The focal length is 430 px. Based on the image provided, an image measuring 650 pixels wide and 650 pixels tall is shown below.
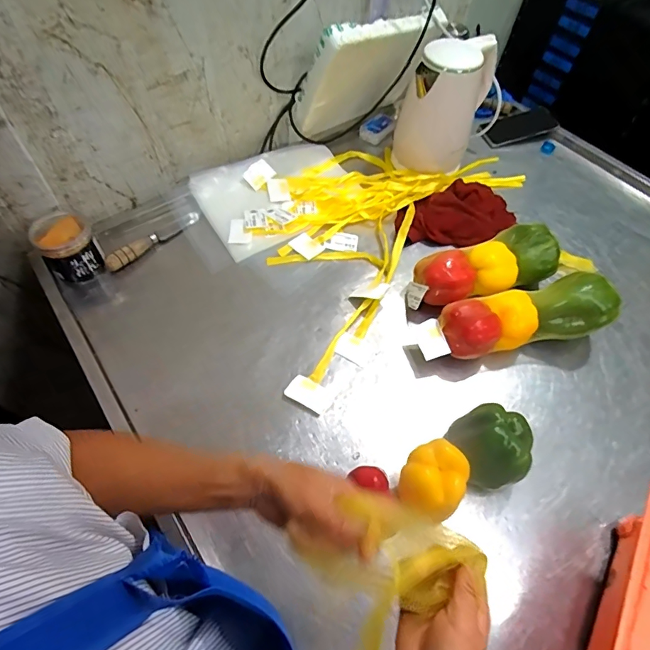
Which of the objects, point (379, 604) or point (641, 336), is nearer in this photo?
point (379, 604)

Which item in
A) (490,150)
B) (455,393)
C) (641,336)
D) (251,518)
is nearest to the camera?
(251,518)

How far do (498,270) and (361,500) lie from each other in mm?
461

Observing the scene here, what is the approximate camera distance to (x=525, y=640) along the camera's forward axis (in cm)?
47.9

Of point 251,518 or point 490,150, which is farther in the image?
point 490,150

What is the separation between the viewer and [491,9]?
990 millimetres

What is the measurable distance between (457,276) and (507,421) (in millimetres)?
238

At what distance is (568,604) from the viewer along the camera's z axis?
1.630 ft

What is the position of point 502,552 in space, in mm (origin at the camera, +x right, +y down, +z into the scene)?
(217, 277, 524)

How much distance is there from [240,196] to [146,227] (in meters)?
0.184

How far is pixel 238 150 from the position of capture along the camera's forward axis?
33.97 inches

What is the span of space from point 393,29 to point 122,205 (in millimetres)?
572

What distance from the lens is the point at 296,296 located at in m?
0.717

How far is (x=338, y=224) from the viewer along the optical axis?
79.5cm

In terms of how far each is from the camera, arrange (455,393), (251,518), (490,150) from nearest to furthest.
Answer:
(251,518), (455,393), (490,150)

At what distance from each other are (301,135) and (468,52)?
351 millimetres

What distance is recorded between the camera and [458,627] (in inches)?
12.61

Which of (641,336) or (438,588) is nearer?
(438,588)

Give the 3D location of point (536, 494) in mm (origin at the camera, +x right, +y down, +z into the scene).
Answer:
(275, 221, 560)

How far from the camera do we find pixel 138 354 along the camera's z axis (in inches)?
25.61

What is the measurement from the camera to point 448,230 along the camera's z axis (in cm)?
78.0

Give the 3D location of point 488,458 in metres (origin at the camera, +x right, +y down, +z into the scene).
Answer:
(0.197, 0.160, 0.519)

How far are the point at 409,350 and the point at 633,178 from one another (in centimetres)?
65.3
